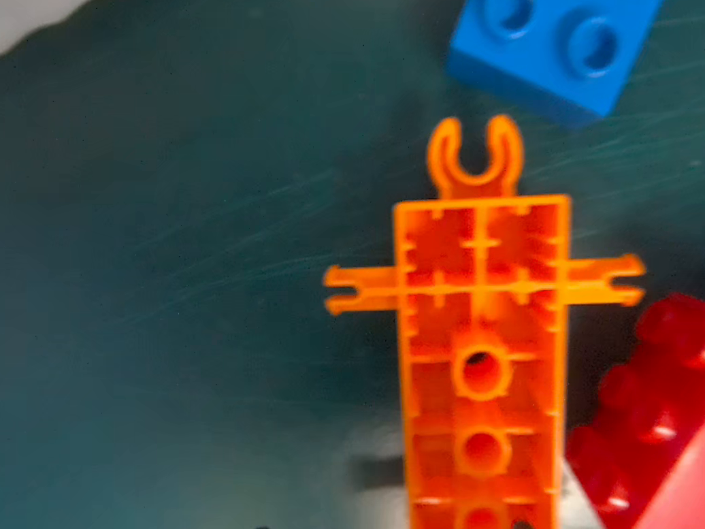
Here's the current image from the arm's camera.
[request] Camera-to-long orange cross-shaped lego seen at (479, 372) range in cm?
[reply] 9.0 centimetres
[request] Which object lies further away from the lens, the surface at (307, 511) or the surface at (535, 139)?
[reply] The surface at (307, 511)
[request] Out of the surface at (340, 37) and the surface at (11, 254), which one is the farther away?
[reply] The surface at (11, 254)
[request] For this image, determine the depth of the surface at (84, 129). (Unit: cm)
[reply] 11.7 centimetres
[request] From the camera, how far is the surface at (198, 404) in cm?
[reply] 12.3 centimetres
[request] What's the z-distance of the surface at (375, 88) from the camera in cm?
[reply] 10.5 centimetres
[request] Distance of the long orange cross-shaped lego seen at (479, 372) relative to the surface at (375, 88) in cm?
[reply] 6.3 centimetres
